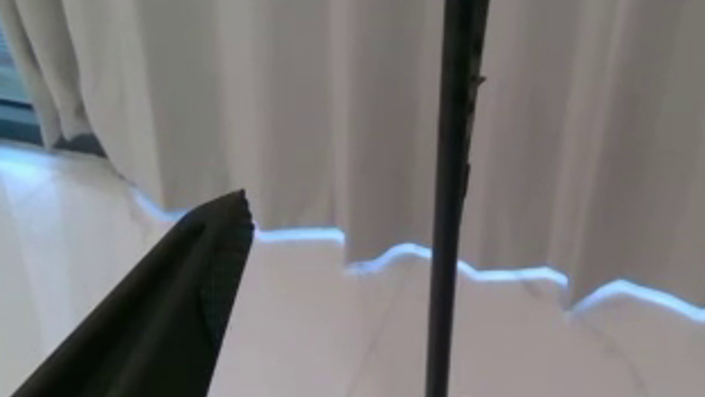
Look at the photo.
[request] Between point (x=264, y=274) and point (x=541, y=39), how far is it (meters)? Return JSON.
[reply] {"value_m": 0.64}
[request] Is point (x=314, y=138) farther from the camera than point (x=521, y=50), or is it the other way around? Return JSON.
[reply] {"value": "point (x=314, y=138)"}
[request] Can you tell me which is farther away, point (x=611, y=298) or point (x=73, y=159)? Return JSON.
[reply] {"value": "point (x=73, y=159)"}
[request] If I drew a straight line from point (x=314, y=138) to point (x=611, y=298), how long would it be (meters)? Return JSON.
[reply] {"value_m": 0.62}
[request] What's the distance to point (x=264, y=274) from the camera position (meters)? Return JSON.
[reply] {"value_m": 1.37}
[request] Estimate how far from the lens point (x=658, y=113) is. Measure in meters. Return JSON.
[reply] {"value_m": 1.14}
